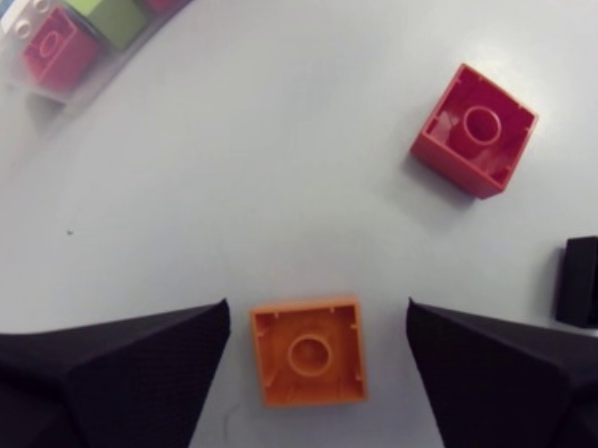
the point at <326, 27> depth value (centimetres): 13.1
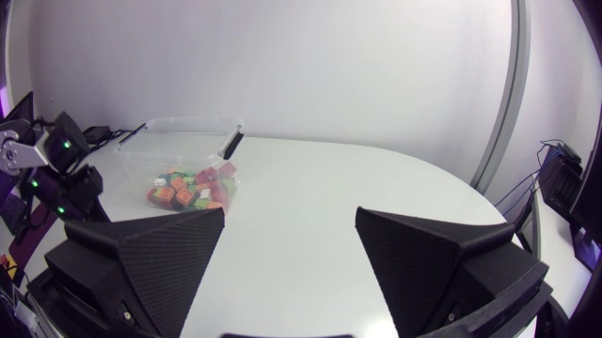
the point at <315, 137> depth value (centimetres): 77.4
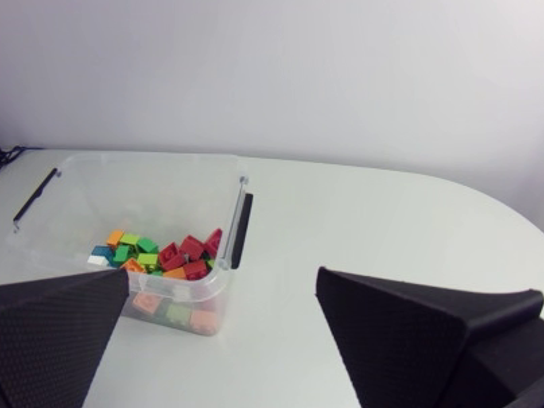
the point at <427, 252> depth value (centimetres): 47.9
